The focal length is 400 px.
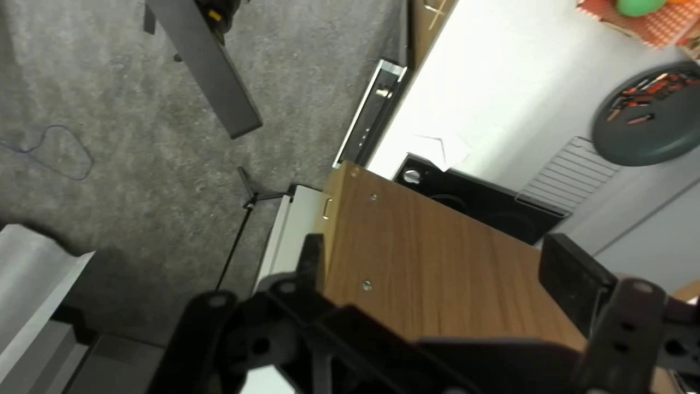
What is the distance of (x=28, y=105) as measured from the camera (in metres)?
2.22

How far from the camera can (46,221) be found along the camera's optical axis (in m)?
2.92

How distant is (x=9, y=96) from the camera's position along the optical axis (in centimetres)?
218.5

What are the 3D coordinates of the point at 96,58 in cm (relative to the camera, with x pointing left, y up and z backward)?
(126.0, 68.9, -198.3)

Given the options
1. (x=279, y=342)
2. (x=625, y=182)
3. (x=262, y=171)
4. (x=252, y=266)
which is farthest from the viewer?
(x=252, y=266)

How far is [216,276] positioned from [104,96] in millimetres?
1647

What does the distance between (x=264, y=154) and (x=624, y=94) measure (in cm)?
183.9

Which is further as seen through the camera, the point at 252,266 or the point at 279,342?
the point at 252,266

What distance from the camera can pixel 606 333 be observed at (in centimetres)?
8.9

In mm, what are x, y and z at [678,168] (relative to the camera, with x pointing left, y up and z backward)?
(-759, 67, -933)

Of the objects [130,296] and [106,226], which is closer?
[106,226]

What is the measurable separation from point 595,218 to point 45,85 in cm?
258.4

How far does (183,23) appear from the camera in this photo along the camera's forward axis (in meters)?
0.32

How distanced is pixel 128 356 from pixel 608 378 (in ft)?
16.33

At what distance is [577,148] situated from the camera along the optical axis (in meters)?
0.98

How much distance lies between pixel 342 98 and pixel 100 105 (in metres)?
1.32

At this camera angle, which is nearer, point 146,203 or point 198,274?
point 146,203

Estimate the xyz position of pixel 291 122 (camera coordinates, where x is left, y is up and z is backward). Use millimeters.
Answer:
(325, 407, -2163)

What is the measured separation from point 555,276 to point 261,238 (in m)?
2.88

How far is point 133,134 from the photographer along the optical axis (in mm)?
2307

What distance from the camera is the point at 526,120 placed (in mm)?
944

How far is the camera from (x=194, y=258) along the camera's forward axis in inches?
123.09

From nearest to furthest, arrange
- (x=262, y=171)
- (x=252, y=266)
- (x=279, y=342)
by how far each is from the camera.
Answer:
(x=279, y=342) → (x=262, y=171) → (x=252, y=266)
